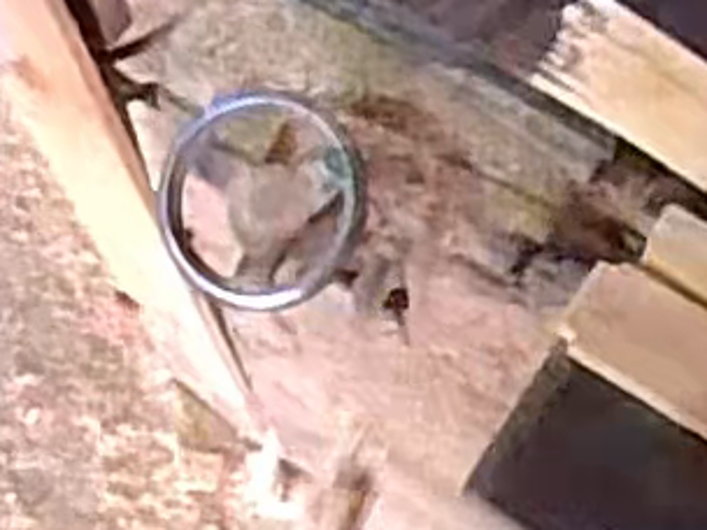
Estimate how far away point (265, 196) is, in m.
0.621
